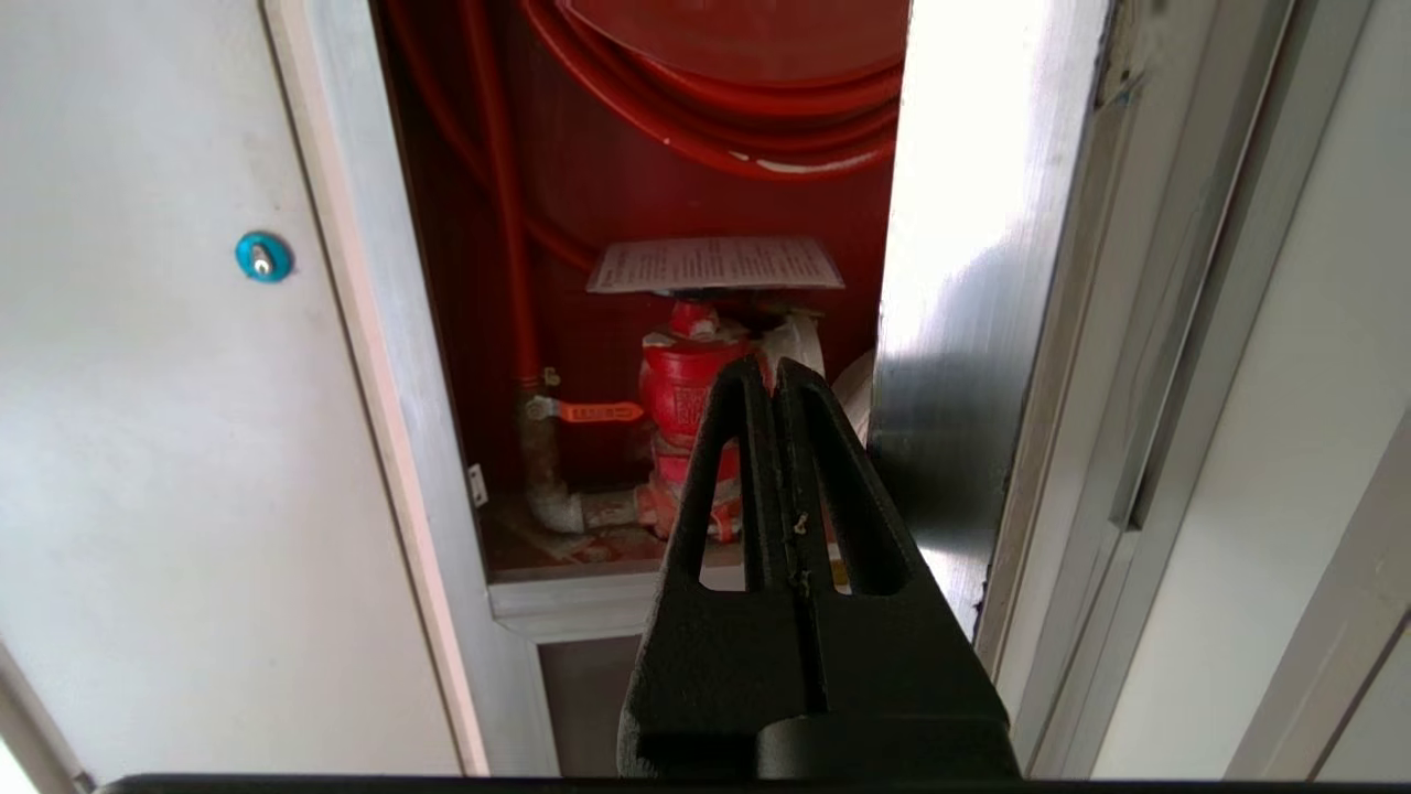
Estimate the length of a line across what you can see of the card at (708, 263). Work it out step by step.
True span: about 19.4 cm
Opposite edges: (597, 266), (832, 261)
Span in pixels = sqrt((832 - 597)^2 + (266 - 261)^2) = 235 px
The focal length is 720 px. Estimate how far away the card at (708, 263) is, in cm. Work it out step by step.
Depth = focal length * true span / span in pixels = 720 * 19.4 / 235 = 59.4 cm
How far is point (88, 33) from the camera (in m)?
0.60
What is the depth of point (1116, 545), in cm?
68.2
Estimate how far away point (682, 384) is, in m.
0.62
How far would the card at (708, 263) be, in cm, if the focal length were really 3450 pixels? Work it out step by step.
Depth = focal length * true span / span in pixels = 3450 * 19.4 / 235 = 284.8 cm
